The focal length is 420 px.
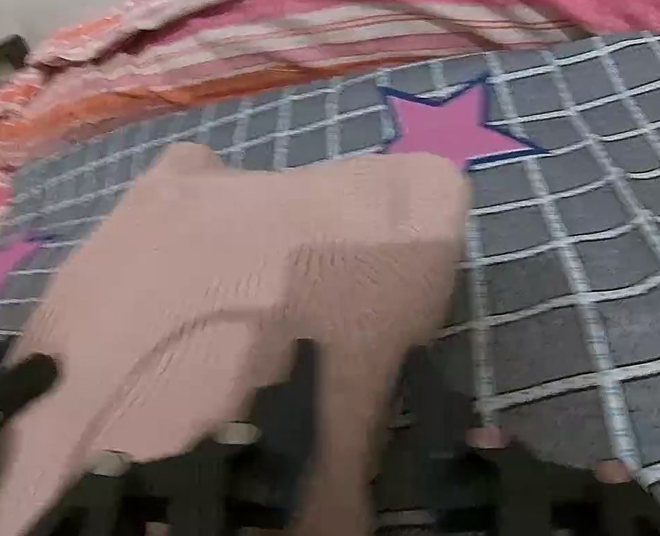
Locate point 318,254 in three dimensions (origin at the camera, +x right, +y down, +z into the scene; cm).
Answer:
(-0.4, -0.4, 14.6)

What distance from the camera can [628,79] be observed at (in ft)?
0.695

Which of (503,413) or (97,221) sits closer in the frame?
(503,413)

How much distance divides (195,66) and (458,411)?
16.34 inches

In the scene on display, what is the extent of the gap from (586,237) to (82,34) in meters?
0.627

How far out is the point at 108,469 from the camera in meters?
0.072

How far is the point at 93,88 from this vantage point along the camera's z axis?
0.449m

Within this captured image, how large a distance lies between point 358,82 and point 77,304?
0.840 ft

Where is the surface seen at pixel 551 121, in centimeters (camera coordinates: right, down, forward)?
(14.1, -9.4, 23.5)

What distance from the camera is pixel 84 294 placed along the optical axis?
6.91 inches

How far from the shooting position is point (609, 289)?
0.453 feet

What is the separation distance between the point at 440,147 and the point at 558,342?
16.5 cm

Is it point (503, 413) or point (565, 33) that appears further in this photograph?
point (565, 33)

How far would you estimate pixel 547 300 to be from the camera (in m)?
0.149

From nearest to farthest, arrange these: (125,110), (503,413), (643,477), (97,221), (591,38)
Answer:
(643,477)
(503,413)
(591,38)
(97,221)
(125,110)

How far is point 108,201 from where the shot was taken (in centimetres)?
38.8

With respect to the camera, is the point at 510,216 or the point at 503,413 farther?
the point at 510,216

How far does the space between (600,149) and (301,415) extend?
21.9 cm

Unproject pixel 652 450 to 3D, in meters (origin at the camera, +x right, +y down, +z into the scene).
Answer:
(0.090, 0.054, 0.086)

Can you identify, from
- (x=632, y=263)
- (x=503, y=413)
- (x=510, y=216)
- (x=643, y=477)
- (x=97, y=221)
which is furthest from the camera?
(x=97, y=221)

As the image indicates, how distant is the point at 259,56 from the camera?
0.358 meters

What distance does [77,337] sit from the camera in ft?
0.521

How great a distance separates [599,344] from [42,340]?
0.233 m
